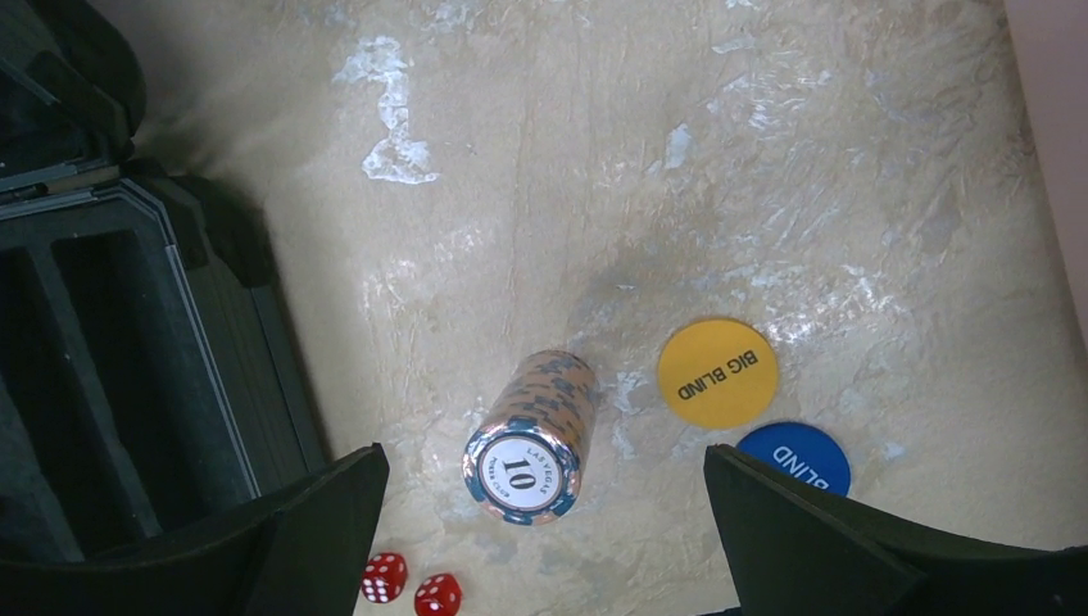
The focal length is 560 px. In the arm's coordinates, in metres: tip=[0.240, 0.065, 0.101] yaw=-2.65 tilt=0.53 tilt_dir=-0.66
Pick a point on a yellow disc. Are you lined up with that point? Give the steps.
Yellow disc: at (719, 365)
Where the gripper would land: (598, 344)
Error right in the picture ≈ 0.050 m
Error up in the picture ≈ -0.005 m
Picture right, in the arm's axes = (cos(yaw), sin(yaw)) = (cos(-2.65), sin(-2.65)) = (-0.882, -0.472)
Picture up, in the arm's axes = (-sin(yaw), cos(yaw)) = (0.472, -0.882)
Move = error right × picture right + error up × picture up = 0.050 × (-0.882, -0.472) + (-0.005) × (0.472, -0.882) = (-0.046, -0.019) m
Goal = tip + move = (0.240, 0.065) + (-0.046, -0.019) = (0.194, 0.046) m
Length of the move = √((-0.046)² + (-0.019)²) = 0.050 m
Lined up (within 0.02 m)? 0.050 ≥ 0.02, so no
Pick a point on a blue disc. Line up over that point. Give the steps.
Blue disc: at (787, 445)
Where the gripper would land: (598, 344)
Error right in the picture ≈ 0.079 m
Error up in the picture ≈ -0.039 m
Picture right, in the arm's axes = (cos(yaw), sin(yaw)) = (cos(-2.65), sin(-2.65)) = (-0.882, -0.472)
Picture up, in the arm's axes = (-sin(yaw), cos(yaw)) = (0.472, -0.882)
Move = error right × picture right + error up × picture up = 0.079 × (-0.882, -0.472) + (-0.039) × (0.472, -0.882) = (-0.088, -0.003) m
Goal = tip + move = (0.240, 0.065) + (-0.088, -0.003) = (0.152, 0.062) m
Length of the move = √((-0.088)² + (-0.003)²) = 0.088 m
Lined up before moving (within 0.02 m)? 0.088 ≥ 0.02, so no
